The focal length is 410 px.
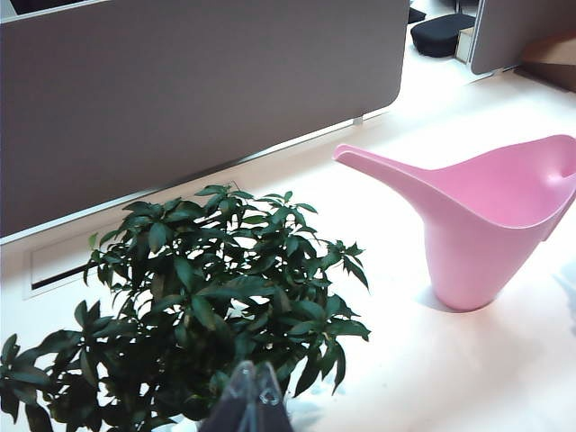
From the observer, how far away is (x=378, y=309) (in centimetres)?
58.0

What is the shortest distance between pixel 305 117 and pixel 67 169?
0.452 m

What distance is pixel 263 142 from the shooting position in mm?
840

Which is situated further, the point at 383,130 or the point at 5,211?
the point at 383,130

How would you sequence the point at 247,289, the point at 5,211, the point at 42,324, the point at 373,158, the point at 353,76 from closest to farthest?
the point at 247,289, the point at 373,158, the point at 42,324, the point at 5,211, the point at 353,76

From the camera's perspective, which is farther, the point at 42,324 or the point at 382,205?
the point at 382,205

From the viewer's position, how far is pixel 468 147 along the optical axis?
83.3cm

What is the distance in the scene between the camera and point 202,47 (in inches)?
26.06

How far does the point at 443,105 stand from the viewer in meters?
0.955

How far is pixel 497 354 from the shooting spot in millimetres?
518

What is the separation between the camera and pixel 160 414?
0.273m

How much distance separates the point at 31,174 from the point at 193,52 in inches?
13.12

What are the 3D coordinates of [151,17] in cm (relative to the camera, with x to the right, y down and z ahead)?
(-21.1, -29.3, 60.3)

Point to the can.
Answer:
(495, 217)

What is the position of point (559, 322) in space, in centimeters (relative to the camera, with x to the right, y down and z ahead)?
(34.7, 13.9, 54.0)

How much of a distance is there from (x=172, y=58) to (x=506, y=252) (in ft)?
1.823

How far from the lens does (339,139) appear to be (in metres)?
0.894

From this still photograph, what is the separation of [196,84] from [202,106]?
44mm
